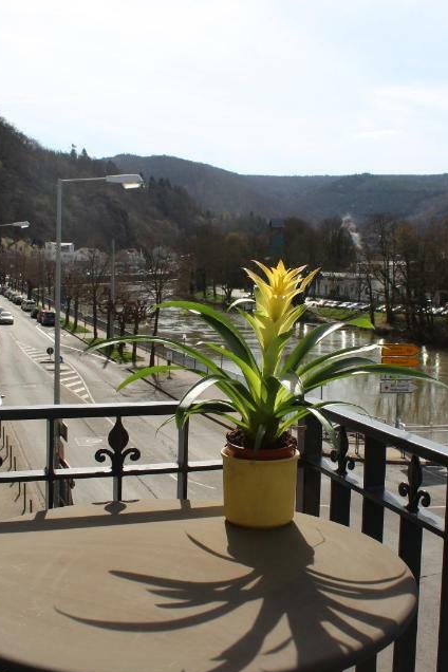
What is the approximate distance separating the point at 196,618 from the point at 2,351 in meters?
43.3

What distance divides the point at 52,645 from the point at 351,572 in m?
0.78

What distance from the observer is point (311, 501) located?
3.02 metres

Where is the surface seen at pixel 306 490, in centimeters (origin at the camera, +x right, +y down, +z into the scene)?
(34, 63, 303)

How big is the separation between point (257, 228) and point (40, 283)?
88.8 feet

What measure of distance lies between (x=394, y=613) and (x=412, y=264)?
5667 centimetres

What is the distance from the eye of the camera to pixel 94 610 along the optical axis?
1.67 m

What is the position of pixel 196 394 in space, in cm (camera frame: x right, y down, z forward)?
(-8, 17, 211)

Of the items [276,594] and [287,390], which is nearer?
[276,594]

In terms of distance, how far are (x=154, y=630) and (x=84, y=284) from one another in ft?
191

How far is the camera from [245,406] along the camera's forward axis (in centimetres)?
234

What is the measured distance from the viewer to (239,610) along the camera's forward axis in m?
1.66

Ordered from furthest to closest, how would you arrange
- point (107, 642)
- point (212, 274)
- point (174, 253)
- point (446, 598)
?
1. point (174, 253)
2. point (212, 274)
3. point (446, 598)
4. point (107, 642)

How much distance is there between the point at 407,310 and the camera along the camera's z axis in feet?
181

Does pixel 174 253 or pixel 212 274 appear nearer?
pixel 212 274

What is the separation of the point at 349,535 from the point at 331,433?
30cm

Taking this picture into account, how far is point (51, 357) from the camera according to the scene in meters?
41.8

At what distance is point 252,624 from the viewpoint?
5.23ft

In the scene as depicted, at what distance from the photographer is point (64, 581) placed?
1.84 meters

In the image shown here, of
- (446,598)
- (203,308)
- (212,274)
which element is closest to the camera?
(446,598)

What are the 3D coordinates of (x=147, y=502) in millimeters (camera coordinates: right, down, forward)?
(-264, 573, 2574)

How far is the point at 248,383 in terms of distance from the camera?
2372 mm

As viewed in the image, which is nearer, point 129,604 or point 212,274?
point 129,604
